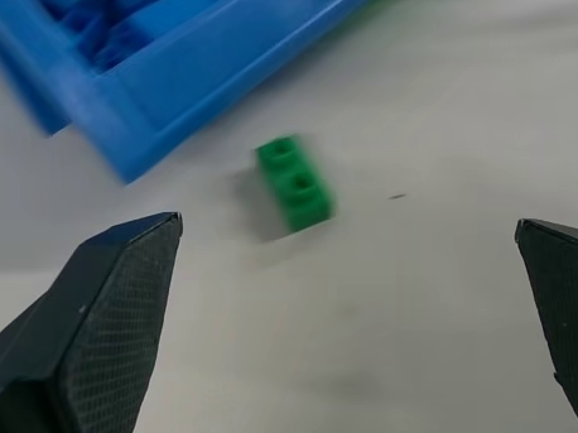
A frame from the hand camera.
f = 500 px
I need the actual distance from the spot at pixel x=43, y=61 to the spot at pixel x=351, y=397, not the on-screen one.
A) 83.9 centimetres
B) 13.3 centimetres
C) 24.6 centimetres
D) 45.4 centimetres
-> B
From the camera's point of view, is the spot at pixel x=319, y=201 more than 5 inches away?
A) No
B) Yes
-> B
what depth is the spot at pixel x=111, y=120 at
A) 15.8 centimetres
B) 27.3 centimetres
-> A
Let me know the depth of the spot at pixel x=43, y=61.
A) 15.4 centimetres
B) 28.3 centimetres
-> A
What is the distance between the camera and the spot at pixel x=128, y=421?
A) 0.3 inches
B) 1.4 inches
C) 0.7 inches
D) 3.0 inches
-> D
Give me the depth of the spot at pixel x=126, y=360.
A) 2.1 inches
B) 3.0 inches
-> B
